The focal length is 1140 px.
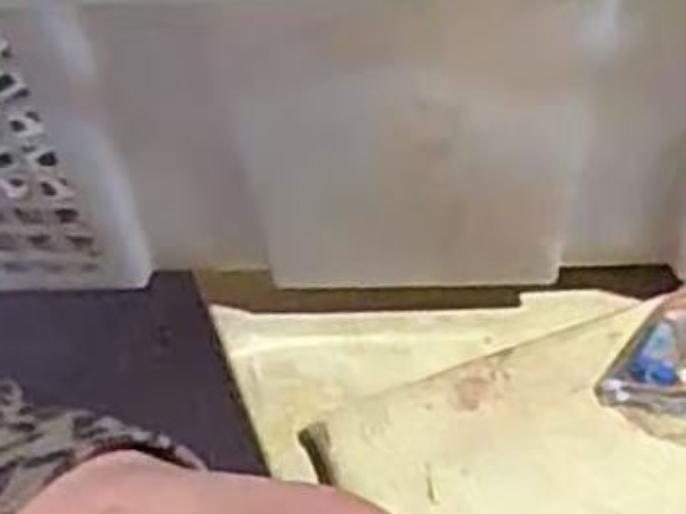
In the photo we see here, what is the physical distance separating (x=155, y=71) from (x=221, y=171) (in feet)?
0.19

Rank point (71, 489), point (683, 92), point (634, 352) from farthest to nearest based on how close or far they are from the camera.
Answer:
point (634, 352)
point (683, 92)
point (71, 489)

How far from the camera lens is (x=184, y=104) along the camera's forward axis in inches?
14.99

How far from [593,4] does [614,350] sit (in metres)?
0.16

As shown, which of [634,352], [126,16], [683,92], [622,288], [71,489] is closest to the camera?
[71,489]

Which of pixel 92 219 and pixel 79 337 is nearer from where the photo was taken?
pixel 92 219

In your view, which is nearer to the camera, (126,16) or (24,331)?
(126,16)

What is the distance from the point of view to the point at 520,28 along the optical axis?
34.7 centimetres

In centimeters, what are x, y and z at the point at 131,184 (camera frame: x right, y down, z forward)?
(-7.5, -2.5, 42.2)

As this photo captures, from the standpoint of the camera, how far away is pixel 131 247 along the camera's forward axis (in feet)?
1.48

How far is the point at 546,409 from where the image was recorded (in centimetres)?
43.0

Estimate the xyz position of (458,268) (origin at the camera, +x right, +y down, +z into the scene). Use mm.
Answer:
(46, 5, 455)

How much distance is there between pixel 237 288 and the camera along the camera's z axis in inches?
18.70

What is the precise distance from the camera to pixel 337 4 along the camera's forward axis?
0.34 metres

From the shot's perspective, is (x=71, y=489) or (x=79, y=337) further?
(x=79, y=337)

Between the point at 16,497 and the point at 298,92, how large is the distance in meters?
0.17

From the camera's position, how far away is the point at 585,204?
0.42 metres

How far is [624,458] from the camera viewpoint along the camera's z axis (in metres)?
0.41

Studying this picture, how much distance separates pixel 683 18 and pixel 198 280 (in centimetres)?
21.9

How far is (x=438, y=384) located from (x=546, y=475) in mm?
59

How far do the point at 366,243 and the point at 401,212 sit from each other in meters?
0.02

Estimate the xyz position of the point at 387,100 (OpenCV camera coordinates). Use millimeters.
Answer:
(15, -51, 382)

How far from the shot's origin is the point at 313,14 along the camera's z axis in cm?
34.2
